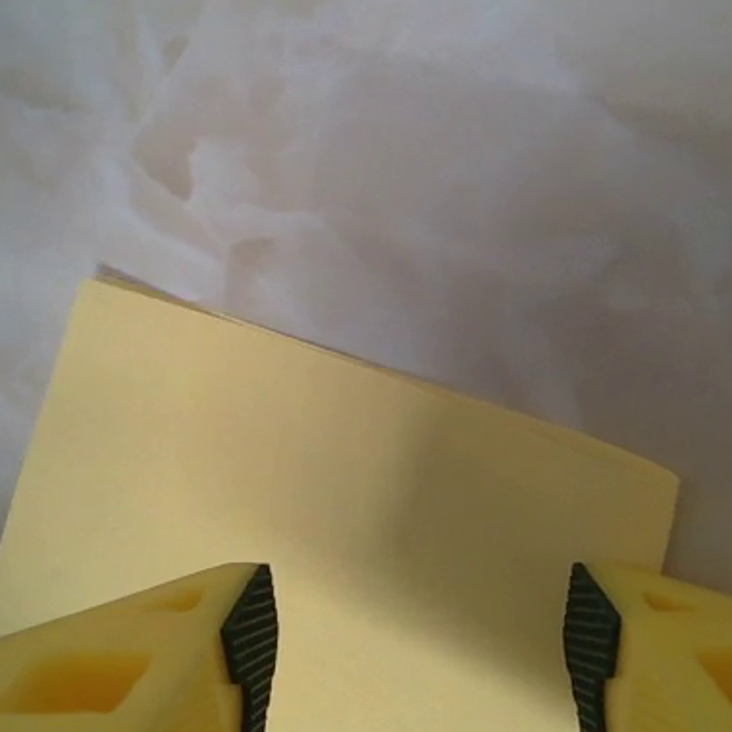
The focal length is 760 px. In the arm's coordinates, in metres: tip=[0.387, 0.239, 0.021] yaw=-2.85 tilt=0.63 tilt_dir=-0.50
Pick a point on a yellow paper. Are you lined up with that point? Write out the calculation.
Yellow paper: at (422, 517)
Where the gripper would land, going straight down: (451, 580)
Error right in the image: about -0.004 m
Error up in the image: about 0.008 m
Image right, in the arm's axes = (cos(yaw), sin(yaw)) = (cos(-2.85), sin(-2.85)) = (-0.958, -0.287)
Image up, in the arm's axes = (-sin(yaw), cos(yaw)) = (0.287, -0.958)
Move = error right * image right + error up * image up = -0.004 * (-0.958, -0.287) + 0.008 * (0.287, -0.958) = (0.006, -0.007) m
New position = tip + move = (0.387, 0.239) + (0.006, -0.007) = (0.393, 0.232) m
Distance to move = sqrt(0.006^2 + (-0.007)^2) = 0.009 m
Lined up (within 0.02 m)? 0.009 < 0.02, so yes
